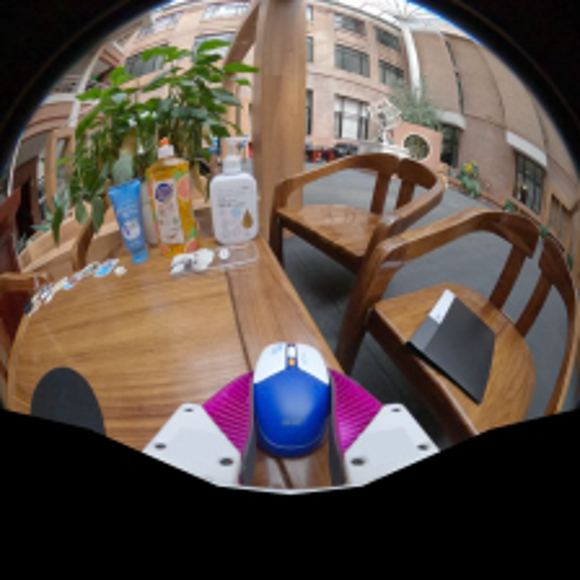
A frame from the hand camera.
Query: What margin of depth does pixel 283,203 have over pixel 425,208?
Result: Depth difference is 39.8 cm.
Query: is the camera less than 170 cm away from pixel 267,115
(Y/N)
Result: Y
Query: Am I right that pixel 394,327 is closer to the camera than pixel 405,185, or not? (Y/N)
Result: Y
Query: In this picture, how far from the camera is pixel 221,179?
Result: It's 34.4 cm away.
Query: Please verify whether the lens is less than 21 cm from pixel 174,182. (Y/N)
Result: N
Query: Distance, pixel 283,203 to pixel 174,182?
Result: 82.4 cm or so.
